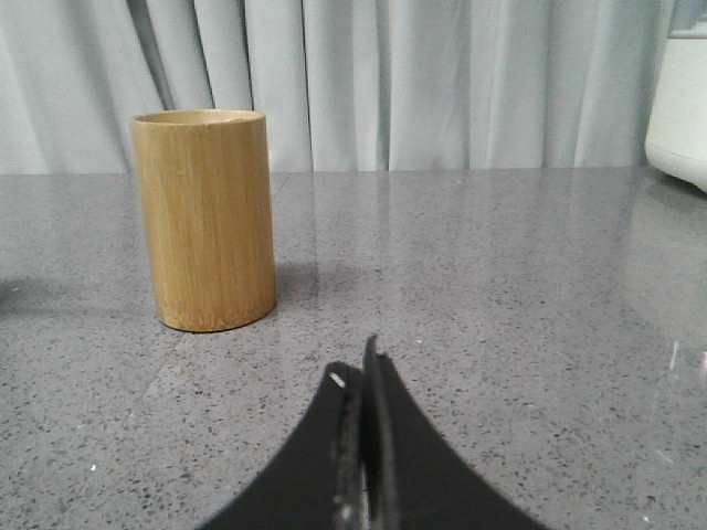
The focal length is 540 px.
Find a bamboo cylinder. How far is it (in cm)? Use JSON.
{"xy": [206, 218], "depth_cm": 32.1}
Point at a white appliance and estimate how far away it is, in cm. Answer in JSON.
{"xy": [681, 93], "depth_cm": 59.3}
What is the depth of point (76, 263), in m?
0.47
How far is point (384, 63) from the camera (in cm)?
71.8
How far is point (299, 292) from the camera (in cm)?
40.3
